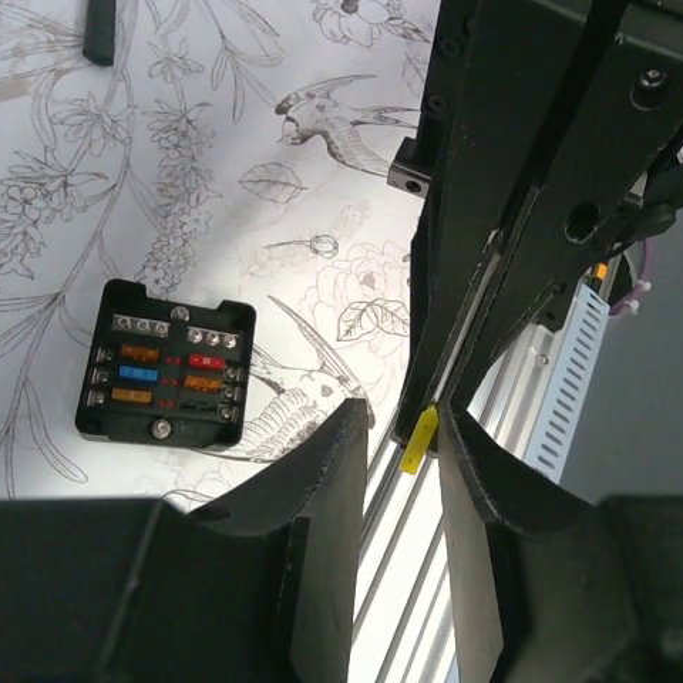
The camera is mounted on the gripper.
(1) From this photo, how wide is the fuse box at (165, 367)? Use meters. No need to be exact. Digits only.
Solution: 0.09
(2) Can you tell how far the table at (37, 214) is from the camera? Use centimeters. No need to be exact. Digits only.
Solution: 33
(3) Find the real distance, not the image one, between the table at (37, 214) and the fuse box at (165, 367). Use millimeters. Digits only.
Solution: 126
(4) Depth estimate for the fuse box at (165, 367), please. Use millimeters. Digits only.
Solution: 318
